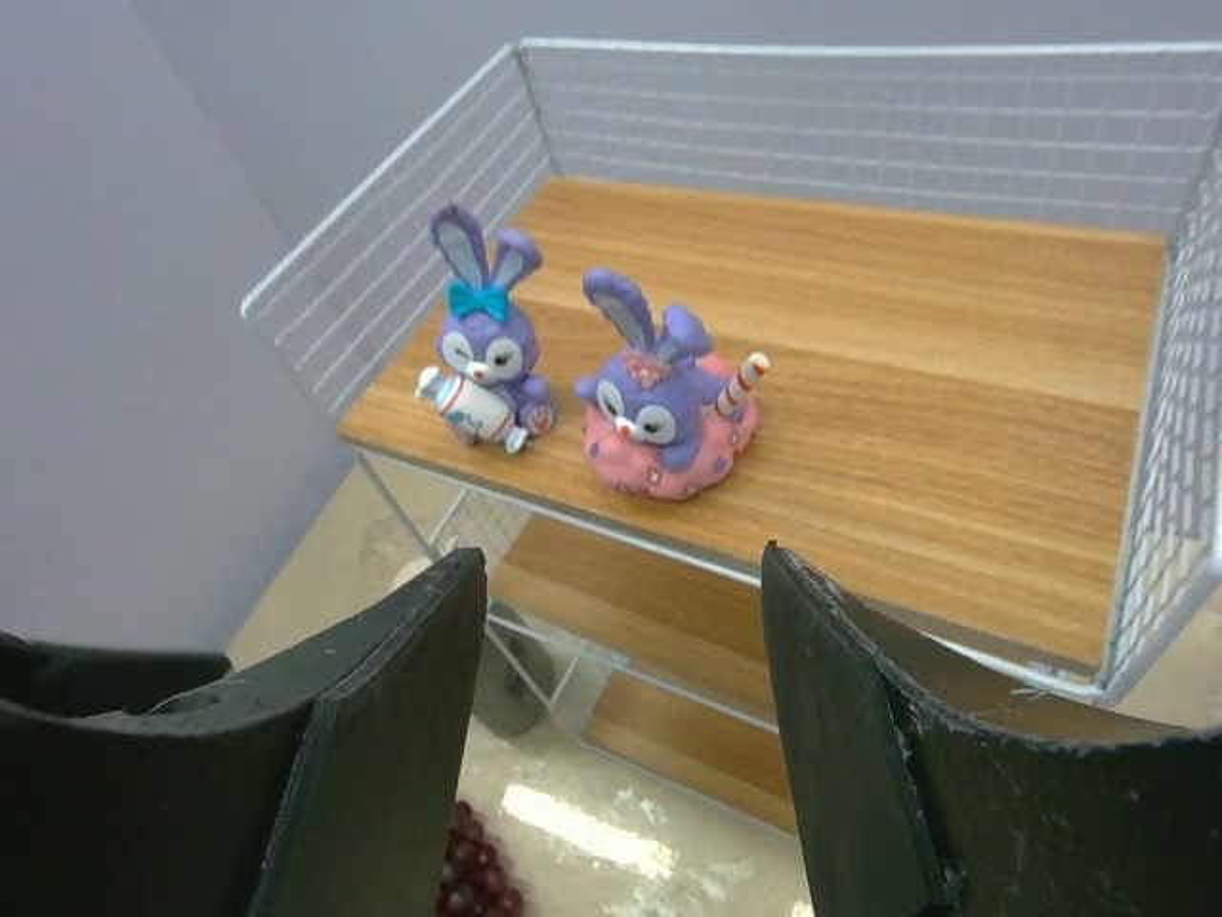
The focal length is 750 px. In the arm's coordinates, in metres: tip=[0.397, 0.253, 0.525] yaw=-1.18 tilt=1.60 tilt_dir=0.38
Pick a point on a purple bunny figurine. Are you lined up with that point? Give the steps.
Purple bunny figurine: pixel (652, 386)
Where the gripper would land if lowered straight down: (692, 727)
Error right in the picture: about 0.002 m
Error up in the picture: about 0.080 m
Picture right, in the arm's axes = (cos(yaw), sin(yaw)) = (cos(-1.18), sin(-1.18)) = (0.381, -0.925)
Picture up, in the arm's axes = (-sin(yaw), cos(yaw)) = (0.925, 0.381)
Move = error right * picture right + error up * picture up = 0.002 * (0.381, -0.925) + 0.080 * (0.925, 0.381) = (0.075, 0.029) m
New position = tip + move = (0.397, 0.253) + (0.075, 0.029) = (0.472, 0.282) m
Length of the move = sqrt(0.075^2 + 0.029^2) = 0.080 m
Lined up (within 0.02 m)? 0.080 >= 0.02, so no
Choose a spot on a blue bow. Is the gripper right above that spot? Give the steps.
Blue bow: pixel (468, 300)
Where the gripper would land if lowered straight down: (692, 727)
Error right in the picture: about -0.058 m
Error up in the picture: about 0.125 m
Picture right, in the arm's axes = (cos(yaw), sin(yaw)) = (cos(-1.18), sin(-1.18)) = (0.381, -0.925)
Picture up, in the arm's axes = (-sin(yaw), cos(yaw)) = (0.925, 0.381)
Move = error right * picture right + error up * picture up = -0.058 * (0.381, -0.925) + 0.125 * (0.925, 0.381) = (0.094, 0.101) m
New position = tip + move = (0.397, 0.253) + (0.094, 0.101) = (0.491, 0.354) m
Length of the move = sqrt(0.094^2 + 0.101^2) = 0.138 m
Lined up (within 0.02 m)? 0.138 >= 0.02, so no
